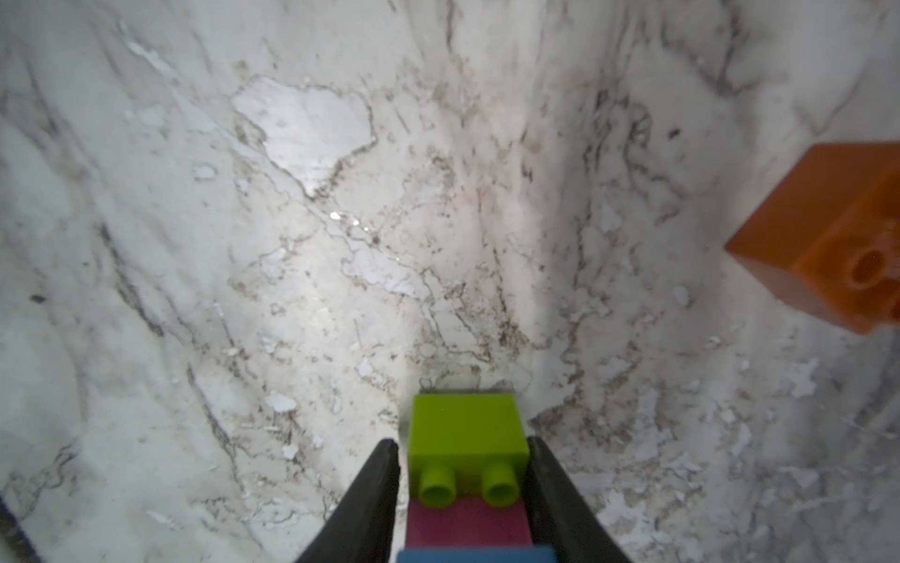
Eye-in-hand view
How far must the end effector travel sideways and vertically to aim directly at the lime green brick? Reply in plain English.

About 0.1 inches to the right and 0.6 inches up.

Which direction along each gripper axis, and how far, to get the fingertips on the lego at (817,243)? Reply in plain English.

Move the gripper 3.2 inches to the right, 2.5 inches up and 0.2 inches forward.

